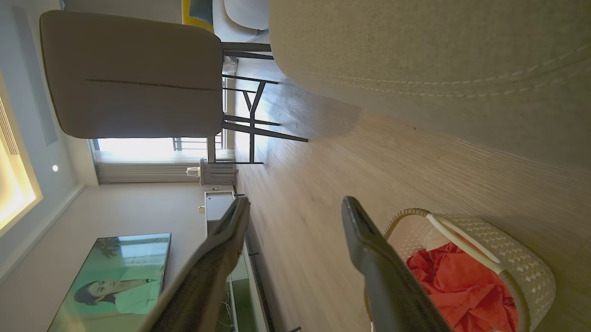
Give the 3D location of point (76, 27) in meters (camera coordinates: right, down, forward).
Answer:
(-0.661, -0.420, 0.656)

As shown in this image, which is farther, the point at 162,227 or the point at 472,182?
the point at 162,227

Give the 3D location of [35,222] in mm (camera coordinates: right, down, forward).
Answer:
(-3181, 693, 2648)

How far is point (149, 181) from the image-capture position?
386.8 cm

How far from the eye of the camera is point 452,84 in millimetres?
162

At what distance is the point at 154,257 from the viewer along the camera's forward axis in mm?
2407

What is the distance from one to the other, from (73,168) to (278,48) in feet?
14.621

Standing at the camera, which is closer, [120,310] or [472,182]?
[472,182]

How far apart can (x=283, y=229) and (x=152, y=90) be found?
1.139 m

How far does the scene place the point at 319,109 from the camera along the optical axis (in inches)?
40.51

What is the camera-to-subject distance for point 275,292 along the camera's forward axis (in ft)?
6.020

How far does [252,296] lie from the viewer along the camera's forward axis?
1.849m

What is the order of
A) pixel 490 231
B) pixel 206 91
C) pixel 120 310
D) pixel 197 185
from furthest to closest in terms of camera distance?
pixel 197 185 → pixel 120 310 → pixel 206 91 → pixel 490 231

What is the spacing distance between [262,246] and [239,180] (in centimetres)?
166.2

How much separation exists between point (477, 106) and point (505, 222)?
13.74 inches

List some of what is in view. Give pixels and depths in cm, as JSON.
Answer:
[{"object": "basket", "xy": [513, 260], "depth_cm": 29.6}]

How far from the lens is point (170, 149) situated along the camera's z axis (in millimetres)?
3954

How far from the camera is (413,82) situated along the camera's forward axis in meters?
0.190
